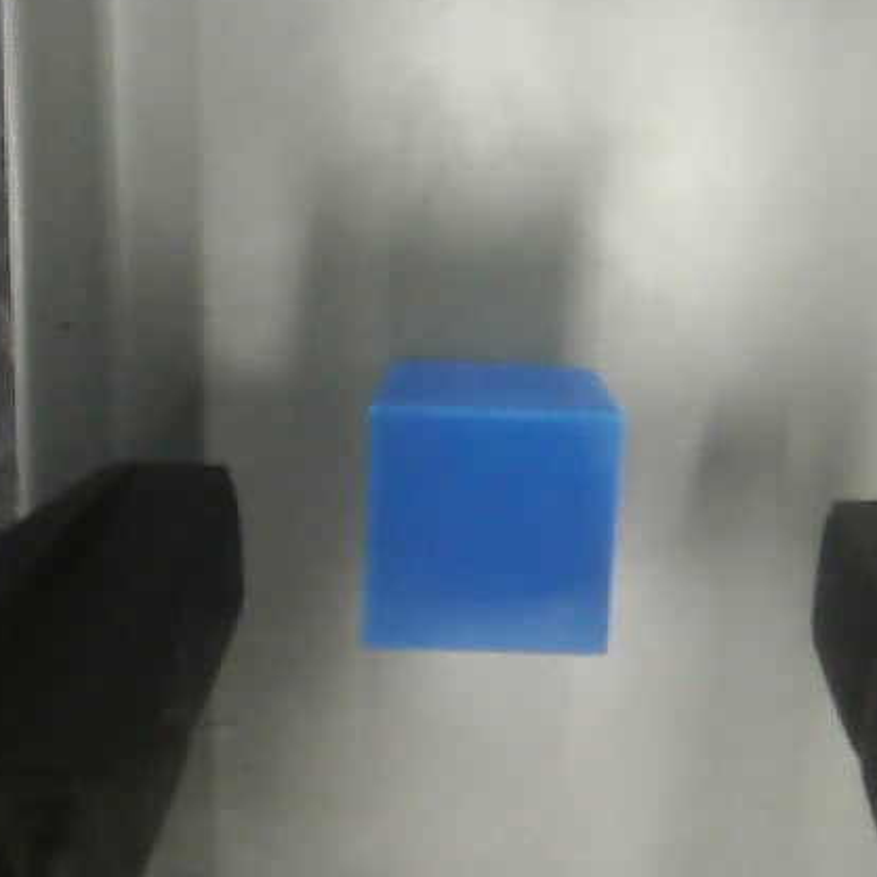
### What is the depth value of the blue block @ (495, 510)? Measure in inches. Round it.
That's 5 in.

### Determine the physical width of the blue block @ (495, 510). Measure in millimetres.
That'd be about 33 mm.

